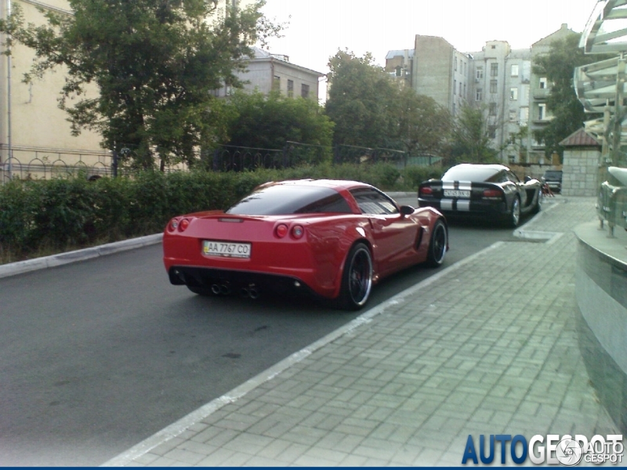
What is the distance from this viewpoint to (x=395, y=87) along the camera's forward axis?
53.7 metres

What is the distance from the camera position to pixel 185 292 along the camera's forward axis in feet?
26.3

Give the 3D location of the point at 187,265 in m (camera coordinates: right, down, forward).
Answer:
(-1.29, 0.31, 7.02)

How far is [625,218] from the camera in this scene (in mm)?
5277

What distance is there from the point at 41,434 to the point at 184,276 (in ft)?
10.5

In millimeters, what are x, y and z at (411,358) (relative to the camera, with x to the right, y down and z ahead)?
(790, 995, 5496)

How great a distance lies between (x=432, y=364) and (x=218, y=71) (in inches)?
494

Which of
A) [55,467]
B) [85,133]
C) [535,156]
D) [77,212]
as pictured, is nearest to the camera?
[55,467]

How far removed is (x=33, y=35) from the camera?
1628 cm

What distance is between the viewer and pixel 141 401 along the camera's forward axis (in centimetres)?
462

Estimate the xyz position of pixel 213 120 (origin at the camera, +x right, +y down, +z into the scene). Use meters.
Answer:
(-2.55, -2.92, 17.36)

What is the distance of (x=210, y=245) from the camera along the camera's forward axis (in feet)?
22.7

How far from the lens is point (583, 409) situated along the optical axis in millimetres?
4422

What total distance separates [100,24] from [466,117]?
86.8 ft

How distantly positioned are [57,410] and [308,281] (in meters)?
2.74

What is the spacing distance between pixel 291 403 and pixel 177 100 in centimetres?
1331

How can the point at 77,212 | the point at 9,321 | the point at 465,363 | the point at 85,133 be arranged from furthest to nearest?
the point at 85,133
the point at 77,212
the point at 9,321
the point at 465,363

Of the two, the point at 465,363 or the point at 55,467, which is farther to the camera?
the point at 465,363

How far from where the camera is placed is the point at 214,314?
6.98 meters

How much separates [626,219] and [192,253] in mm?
4062

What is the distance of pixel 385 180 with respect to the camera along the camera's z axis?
2616 centimetres

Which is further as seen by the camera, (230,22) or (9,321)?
(230,22)

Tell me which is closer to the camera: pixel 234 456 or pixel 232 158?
pixel 234 456
